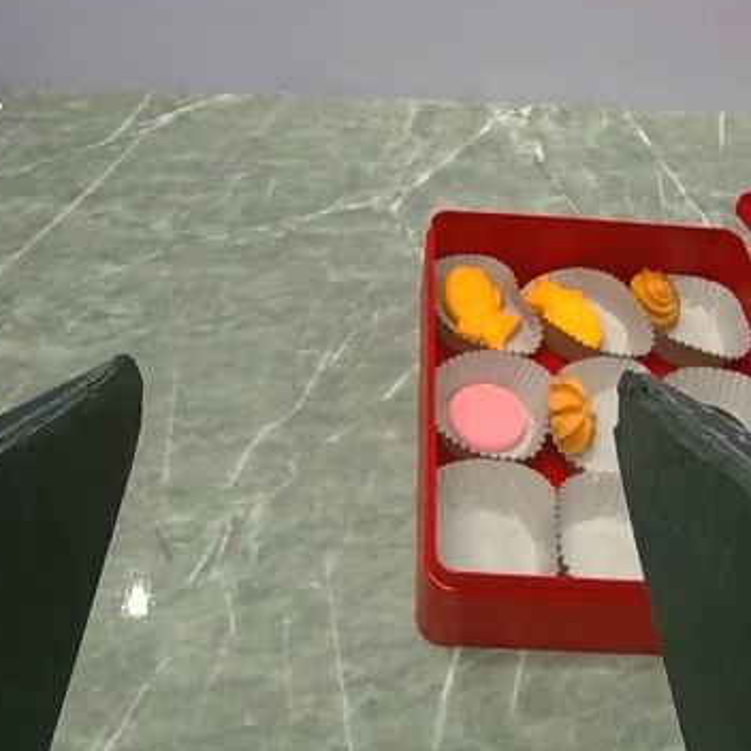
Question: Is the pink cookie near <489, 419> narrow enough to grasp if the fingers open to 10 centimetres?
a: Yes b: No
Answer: a

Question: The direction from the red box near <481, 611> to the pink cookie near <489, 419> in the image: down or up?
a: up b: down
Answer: a

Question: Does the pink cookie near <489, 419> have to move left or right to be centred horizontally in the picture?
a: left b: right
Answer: a

